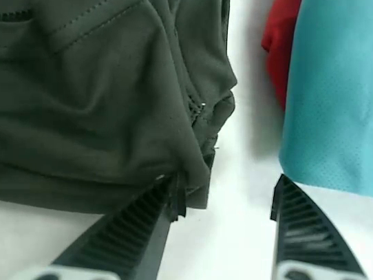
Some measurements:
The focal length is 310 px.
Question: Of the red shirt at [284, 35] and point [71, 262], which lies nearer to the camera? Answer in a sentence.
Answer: Comparing how far the red shirt at [284, 35] and point [71, 262] are from the camera, the nearer is point [71, 262].

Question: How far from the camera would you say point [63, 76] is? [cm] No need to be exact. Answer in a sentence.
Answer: The camera is separated from point [63, 76] by 13 centimeters.

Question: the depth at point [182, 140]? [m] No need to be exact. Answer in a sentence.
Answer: Seen from the camera, point [182, 140] lies at a depth of 0.13 meters.

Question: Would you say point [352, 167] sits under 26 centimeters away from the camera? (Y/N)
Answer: Y

